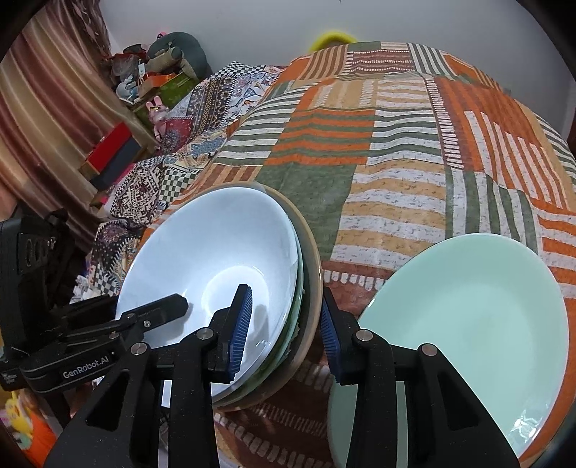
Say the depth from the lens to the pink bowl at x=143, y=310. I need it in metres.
No pink bowl in view
